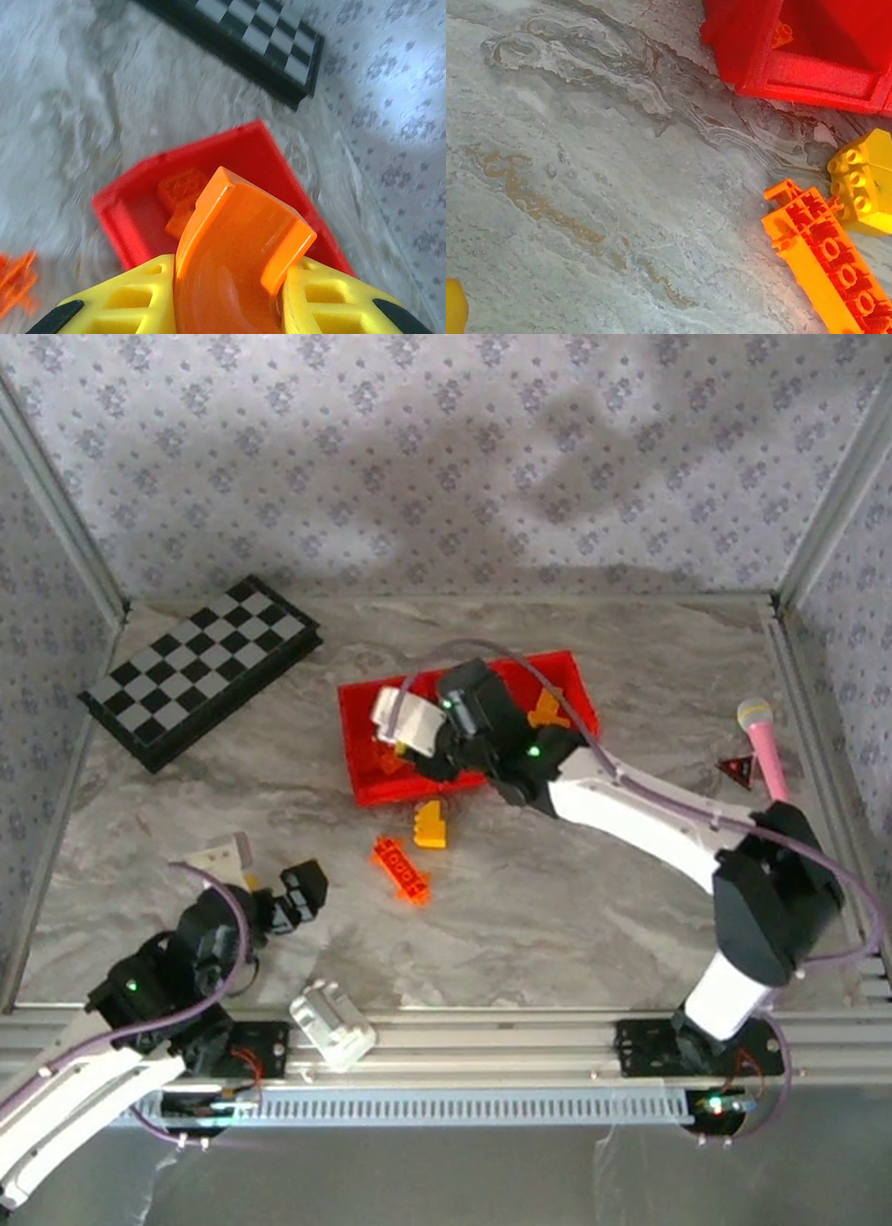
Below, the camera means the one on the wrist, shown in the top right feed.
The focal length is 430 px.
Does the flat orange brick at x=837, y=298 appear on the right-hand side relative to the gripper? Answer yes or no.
yes
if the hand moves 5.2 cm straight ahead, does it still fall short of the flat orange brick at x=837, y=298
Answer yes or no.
yes
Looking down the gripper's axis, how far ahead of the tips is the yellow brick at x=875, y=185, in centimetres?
approx. 15.0 cm
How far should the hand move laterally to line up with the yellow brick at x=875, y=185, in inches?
right 4.6 in
